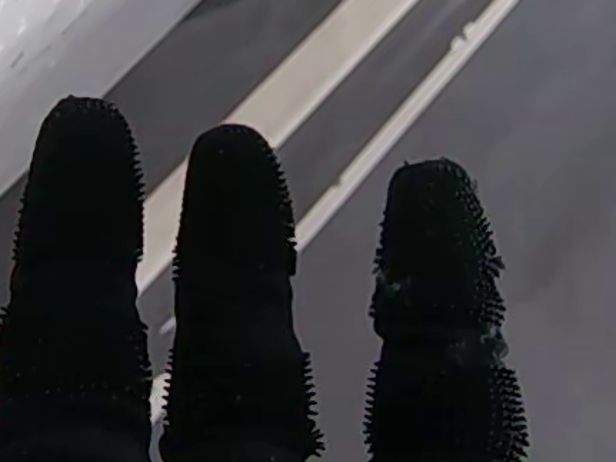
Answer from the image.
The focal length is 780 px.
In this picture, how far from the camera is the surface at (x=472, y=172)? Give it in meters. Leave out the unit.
0.598

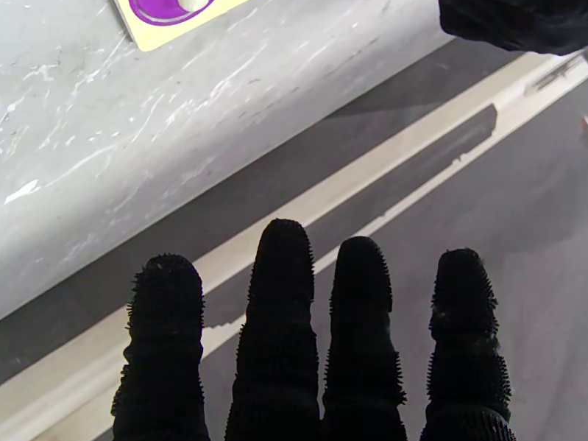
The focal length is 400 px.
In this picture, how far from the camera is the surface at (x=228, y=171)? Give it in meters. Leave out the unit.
0.506

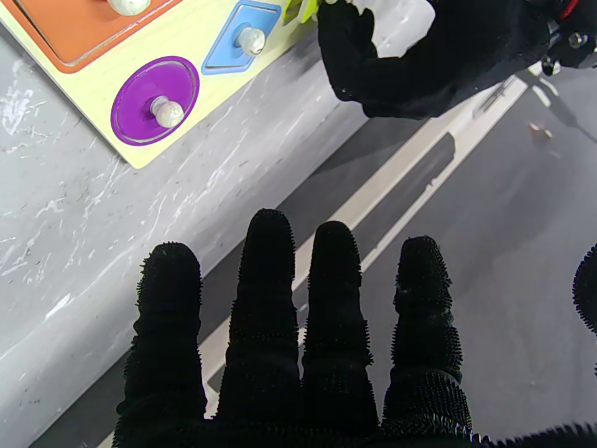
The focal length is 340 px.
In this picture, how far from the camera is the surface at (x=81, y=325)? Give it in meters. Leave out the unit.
0.288

